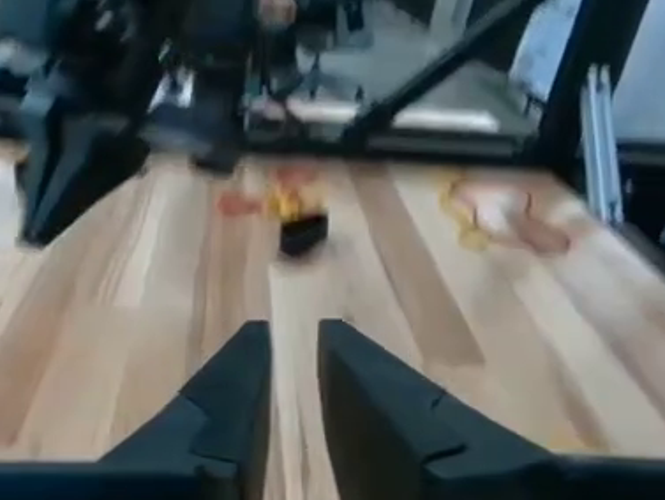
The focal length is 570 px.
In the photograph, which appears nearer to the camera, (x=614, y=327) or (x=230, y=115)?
(x=614, y=327)

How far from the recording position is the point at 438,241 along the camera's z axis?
49.1 cm

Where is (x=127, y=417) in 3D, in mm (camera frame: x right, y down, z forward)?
(-107, 88, 285)

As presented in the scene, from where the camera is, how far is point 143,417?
0.287 m

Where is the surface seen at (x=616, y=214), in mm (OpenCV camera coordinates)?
(258, -33, 569)

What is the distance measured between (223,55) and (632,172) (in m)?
0.447

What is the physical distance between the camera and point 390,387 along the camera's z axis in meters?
0.078

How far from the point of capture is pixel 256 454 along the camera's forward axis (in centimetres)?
7.0

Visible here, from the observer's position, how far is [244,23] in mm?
512

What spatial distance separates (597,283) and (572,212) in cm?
12.0

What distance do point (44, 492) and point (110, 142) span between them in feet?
0.984

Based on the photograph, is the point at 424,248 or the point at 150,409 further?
the point at 424,248

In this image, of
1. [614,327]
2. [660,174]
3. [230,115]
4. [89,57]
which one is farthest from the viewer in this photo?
[660,174]

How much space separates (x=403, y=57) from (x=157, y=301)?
3813mm

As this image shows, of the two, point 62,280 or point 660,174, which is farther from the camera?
point 660,174

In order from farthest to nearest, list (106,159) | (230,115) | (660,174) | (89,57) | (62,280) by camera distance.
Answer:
(660,174), (230,115), (62,280), (106,159), (89,57)

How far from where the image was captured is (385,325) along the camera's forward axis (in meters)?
0.385

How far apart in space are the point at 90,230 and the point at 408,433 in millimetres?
414

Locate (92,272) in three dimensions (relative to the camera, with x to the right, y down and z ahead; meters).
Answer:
(-0.170, 0.016, 0.384)

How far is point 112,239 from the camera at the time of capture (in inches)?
16.64

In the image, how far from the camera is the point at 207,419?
0.212 ft

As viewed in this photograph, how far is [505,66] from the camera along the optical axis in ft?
12.621

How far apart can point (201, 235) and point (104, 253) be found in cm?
7.8
